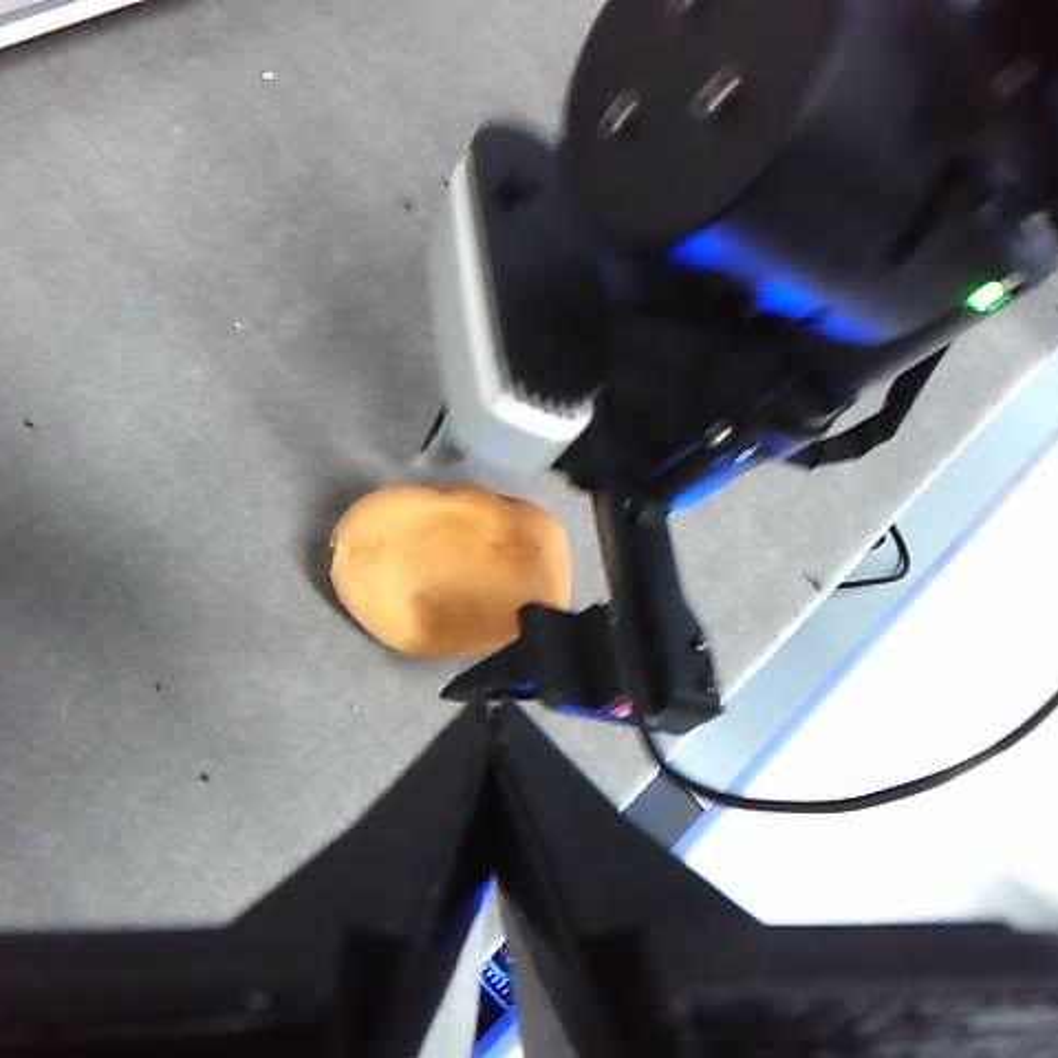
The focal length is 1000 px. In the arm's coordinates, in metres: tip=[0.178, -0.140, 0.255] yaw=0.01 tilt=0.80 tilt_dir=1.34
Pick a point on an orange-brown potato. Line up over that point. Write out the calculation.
Orange-brown potato: at (437, 567)
Spot straight below the gripper: (321, 903)
Gap right in the picture ≈ 0.032 m
Gap up in the picture ≈ 0.115 m
Picture right, in the arm's axes = (cos(yaw), sin(yaw)) = (cos(0.01), sin(0.01)) = (1.000, 0.010)
Picture up, in the arm's axes = (-sin(yaw), cos(yaw)) = (-0.010, 1.000)
Move = gap right * picture right + gap up * picture up = 0.032 * (1.000, 0.010) + 0.115 * (-0.010, 1.000) = (0.031, 0.115) m
New position = tip + move = (0.178, -0.140) + (0.031, 0.115) = (0.209, -0.025) m
Distance to move = sqrt(0.031^2 + 0.115^2) = 0.119 m
Lined up to begin with (within 0.02 m)? 0.119 >= 0.02, so no
